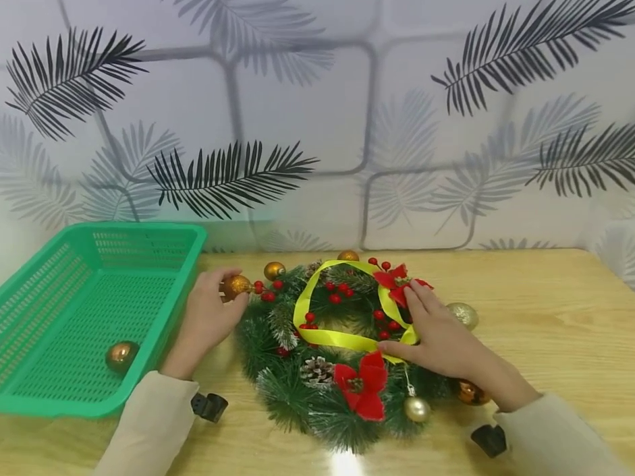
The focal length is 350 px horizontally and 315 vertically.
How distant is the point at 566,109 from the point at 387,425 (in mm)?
525

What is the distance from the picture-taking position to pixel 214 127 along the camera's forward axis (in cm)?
49.8

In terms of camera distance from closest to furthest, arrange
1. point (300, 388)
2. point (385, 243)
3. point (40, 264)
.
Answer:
point (300, 388) < point (40, 264) < point (385, 243)

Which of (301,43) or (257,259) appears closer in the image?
(301,43)

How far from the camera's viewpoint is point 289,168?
0.542 meters

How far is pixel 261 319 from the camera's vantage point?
47.2 centimetres

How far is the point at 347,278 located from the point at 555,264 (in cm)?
39.4

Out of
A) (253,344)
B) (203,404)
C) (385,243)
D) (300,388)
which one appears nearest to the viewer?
(203,404)

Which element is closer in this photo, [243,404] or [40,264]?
[243,404]

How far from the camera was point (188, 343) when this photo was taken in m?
0.354

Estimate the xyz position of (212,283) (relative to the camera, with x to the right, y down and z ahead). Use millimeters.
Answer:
(-127, 61, 409)

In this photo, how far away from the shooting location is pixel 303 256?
26.64 inches

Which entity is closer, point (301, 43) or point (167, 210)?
point (301, 43)

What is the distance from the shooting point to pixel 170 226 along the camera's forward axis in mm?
603

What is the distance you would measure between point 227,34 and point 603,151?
0.580 meters

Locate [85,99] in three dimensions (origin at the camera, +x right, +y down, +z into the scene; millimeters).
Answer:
(-325, -215, 455)

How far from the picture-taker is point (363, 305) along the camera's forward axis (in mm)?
543

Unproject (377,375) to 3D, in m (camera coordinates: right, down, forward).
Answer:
(0.066, 0.170, 0.400)

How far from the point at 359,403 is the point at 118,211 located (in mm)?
504

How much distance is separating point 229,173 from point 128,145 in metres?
0.160

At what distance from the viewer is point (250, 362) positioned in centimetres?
45.4

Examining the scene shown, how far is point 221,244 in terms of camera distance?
66.8cm

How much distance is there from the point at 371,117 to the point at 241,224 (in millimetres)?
281
